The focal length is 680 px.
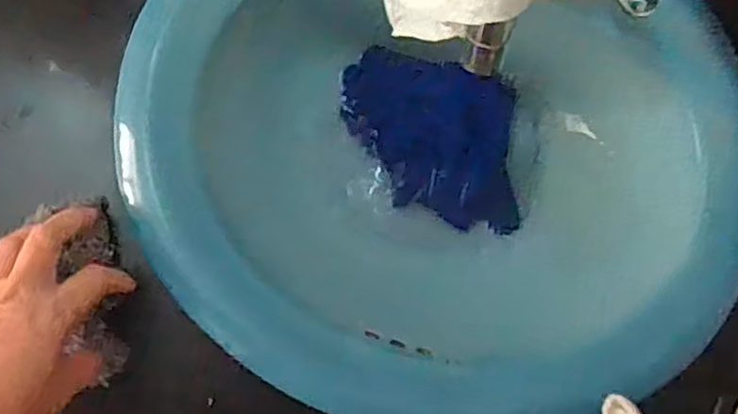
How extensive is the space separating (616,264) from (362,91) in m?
0.268

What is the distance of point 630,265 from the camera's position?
0.544 m

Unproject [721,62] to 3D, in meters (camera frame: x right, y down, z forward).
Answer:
(0.283, -0.116, 0.537)

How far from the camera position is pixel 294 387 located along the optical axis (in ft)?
1.729

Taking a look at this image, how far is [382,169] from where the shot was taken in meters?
0.620

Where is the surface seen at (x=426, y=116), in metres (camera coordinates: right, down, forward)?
(0.052, -0.083, 0.624)

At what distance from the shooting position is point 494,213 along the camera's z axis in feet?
2.041

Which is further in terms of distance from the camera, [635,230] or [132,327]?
[635,230]

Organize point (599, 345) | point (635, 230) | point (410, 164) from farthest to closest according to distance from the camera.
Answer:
point (410, 164) > point (635, 230) > point (599, 345)

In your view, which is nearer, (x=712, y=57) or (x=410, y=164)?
(x=712, y=57)

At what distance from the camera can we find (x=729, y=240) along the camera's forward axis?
1.699 ft

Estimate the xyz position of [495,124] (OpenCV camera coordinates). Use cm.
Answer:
(11.6, -7.6, 61.9)

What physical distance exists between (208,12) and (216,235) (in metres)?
0.168

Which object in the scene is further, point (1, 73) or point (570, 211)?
point (570, 211)

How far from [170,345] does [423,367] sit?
0.187m

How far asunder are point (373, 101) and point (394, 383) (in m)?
0.254

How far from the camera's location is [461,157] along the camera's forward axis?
0.618 metres

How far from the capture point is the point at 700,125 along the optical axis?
532 mm

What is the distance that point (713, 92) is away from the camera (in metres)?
0.534

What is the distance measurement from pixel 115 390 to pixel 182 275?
0.302 ft

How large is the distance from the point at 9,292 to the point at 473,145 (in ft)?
1.260

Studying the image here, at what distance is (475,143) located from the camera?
24.30 inches

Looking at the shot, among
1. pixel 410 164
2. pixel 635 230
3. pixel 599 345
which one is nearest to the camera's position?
pixel 599 345
